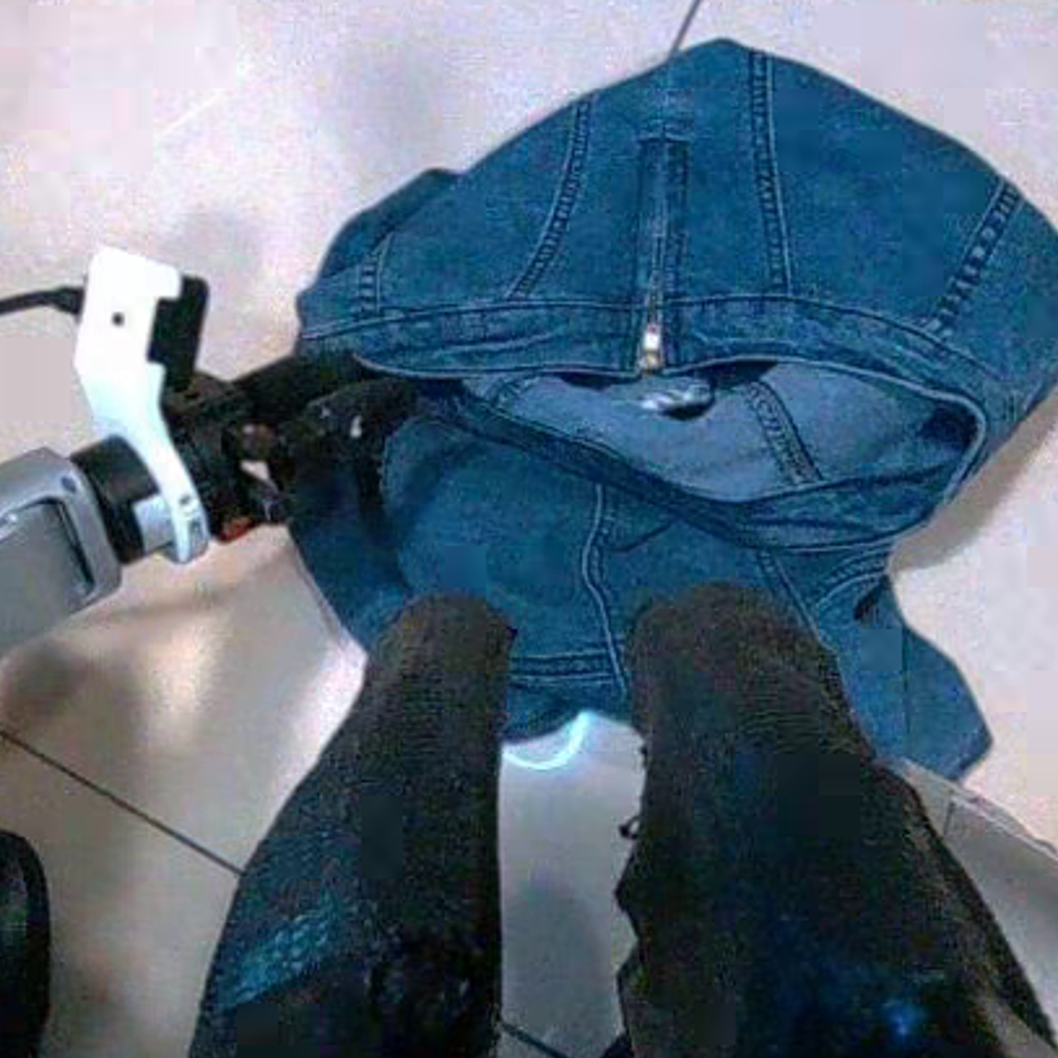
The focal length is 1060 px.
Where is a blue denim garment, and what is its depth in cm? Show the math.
Location: (853, 300)
Endpoints: (301, 307), (969, 475)
Size in pixels = sqrt((969 - 301)**2 + (475 - 307)**2) = 689 px
Physical size ~ 31.0 cm
Distance = focal length * physical size / size in pixels = 1060 * 31.0 / 689 = 47.7 cm
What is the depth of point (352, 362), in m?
0.482
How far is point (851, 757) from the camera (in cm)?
7.1
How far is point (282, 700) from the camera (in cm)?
52.2
